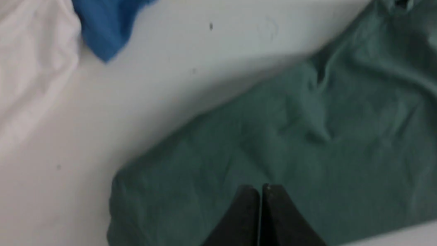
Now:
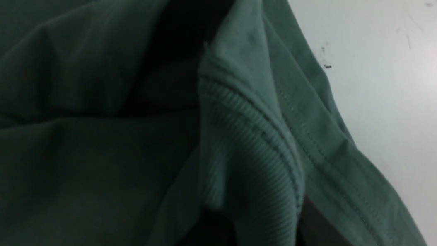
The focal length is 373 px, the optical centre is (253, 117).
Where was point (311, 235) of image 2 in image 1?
on the gripper
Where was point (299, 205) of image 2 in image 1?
on the gripper
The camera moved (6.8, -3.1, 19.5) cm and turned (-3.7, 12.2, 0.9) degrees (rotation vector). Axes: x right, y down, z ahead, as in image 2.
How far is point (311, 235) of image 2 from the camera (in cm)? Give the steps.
Match in image 1: it moves with the camera, so can't triangulate
Estimated depth ≈ 8.4 cm
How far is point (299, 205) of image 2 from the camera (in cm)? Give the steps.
Match in image 1: it moves with the camera, so can't triangulate
Estimated depth ≈ 9.6 cm
